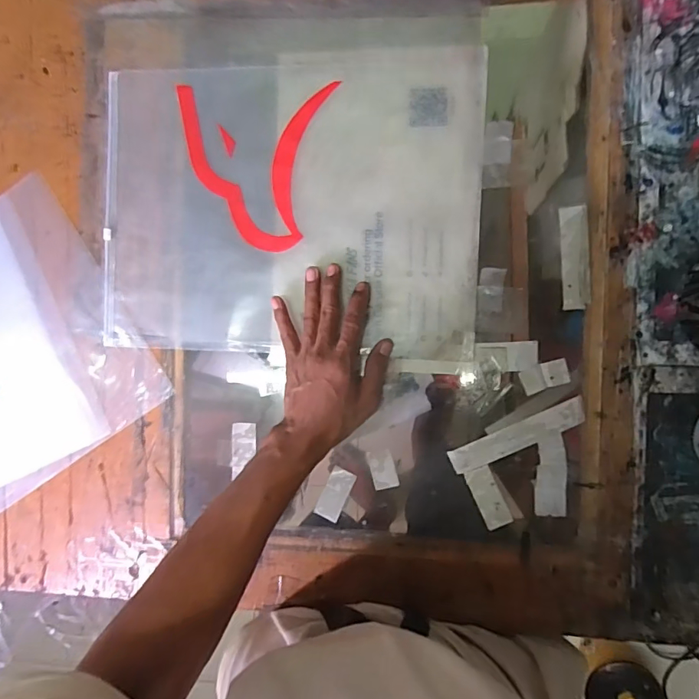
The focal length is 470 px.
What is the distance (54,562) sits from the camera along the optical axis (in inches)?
21.04

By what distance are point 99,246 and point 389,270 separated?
1.061 feet

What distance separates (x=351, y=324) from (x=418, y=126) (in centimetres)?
21.1

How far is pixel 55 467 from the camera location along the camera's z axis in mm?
529

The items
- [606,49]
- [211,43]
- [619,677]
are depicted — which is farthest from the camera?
[619,677]

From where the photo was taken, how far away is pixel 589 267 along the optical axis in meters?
0.456

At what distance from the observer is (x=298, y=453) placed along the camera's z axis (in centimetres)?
43.1

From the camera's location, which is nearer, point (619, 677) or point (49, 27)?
point (49, 27)

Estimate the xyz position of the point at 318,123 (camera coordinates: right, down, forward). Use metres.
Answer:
(-0.032, -0.233, 0.481)

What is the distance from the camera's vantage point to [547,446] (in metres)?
0.469

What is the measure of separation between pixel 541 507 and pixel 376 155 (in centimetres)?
39.4

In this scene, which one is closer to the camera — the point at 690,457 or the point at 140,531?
the point at 690,457

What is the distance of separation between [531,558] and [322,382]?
0.276 meters

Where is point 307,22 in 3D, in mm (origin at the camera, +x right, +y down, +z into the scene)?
(-43, -338, 481)

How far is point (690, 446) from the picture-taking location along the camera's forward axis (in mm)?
442

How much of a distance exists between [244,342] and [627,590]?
0.457m

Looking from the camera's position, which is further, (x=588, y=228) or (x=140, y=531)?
(x=140, y=531)

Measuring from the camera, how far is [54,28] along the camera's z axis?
51.0cm

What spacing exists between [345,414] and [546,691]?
11.81 inches

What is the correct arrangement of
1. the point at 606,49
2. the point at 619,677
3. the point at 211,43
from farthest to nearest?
the point at 619,677 → the point at 211,43 → the point at 606,49

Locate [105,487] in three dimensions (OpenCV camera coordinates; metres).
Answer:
(-0.274, 0.154, 0.522)

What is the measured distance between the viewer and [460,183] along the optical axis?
1.517 ft

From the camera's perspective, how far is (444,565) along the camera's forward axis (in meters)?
0.484
